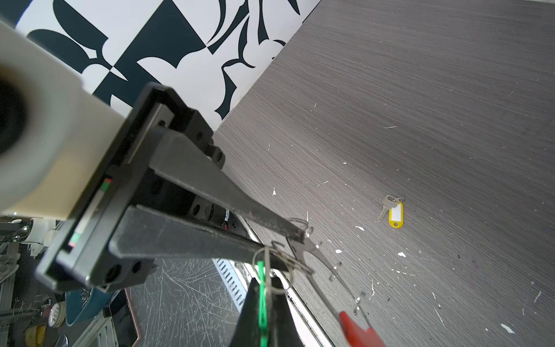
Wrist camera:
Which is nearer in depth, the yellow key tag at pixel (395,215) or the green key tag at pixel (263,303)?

the green key tag

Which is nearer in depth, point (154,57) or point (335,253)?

point (335,253)

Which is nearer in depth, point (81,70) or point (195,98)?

point (81,70)

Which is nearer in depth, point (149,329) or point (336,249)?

point (336,249)

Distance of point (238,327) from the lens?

6.6 centimeters

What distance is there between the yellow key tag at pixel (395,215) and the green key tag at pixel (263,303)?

37.9 centimeters

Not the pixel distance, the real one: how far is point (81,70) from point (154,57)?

15.8 centimeters

